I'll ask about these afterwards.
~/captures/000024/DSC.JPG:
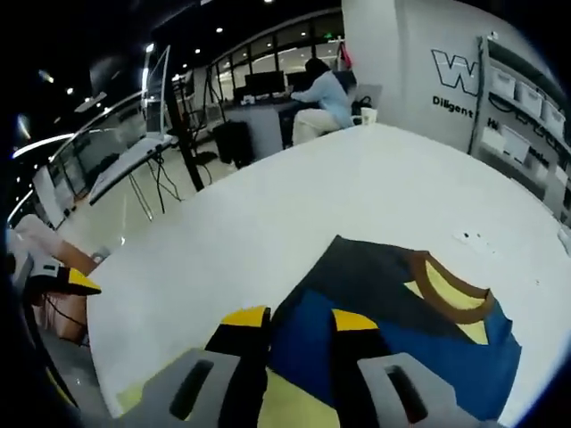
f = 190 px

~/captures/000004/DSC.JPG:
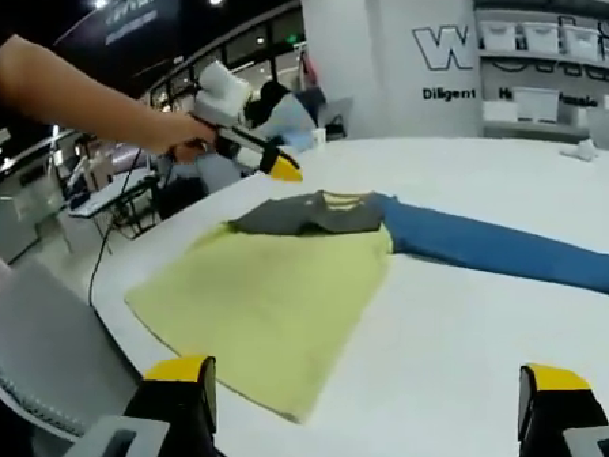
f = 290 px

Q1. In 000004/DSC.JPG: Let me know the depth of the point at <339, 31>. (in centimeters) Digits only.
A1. 231.4

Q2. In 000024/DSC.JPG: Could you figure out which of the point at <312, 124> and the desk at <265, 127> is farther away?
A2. desk at <265, 127>

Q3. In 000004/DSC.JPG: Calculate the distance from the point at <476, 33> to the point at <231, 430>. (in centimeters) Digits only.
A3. 242.6

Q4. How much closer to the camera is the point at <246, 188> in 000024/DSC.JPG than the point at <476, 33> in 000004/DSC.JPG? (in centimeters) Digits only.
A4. 111.5

